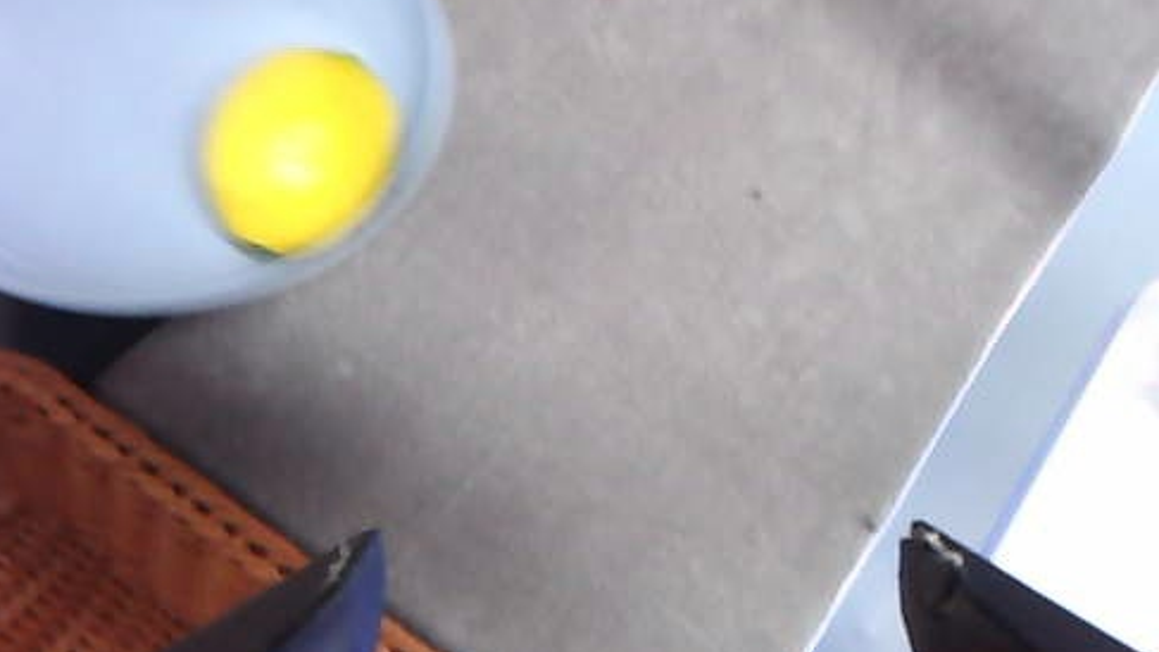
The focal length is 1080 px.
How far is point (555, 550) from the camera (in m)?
0.421
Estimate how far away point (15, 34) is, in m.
0.463
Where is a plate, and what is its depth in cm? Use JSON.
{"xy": [60, 36], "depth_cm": 46.8}
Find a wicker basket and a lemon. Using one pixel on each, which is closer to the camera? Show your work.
Wicker basket: at (84, 584), depth ~ 38.0 cm
Lemon: at (298, 151), depth ~ 41.8 cm
Comparison: 38.0 < 41.8
Answer: wicker basket
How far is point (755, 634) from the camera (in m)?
0.420
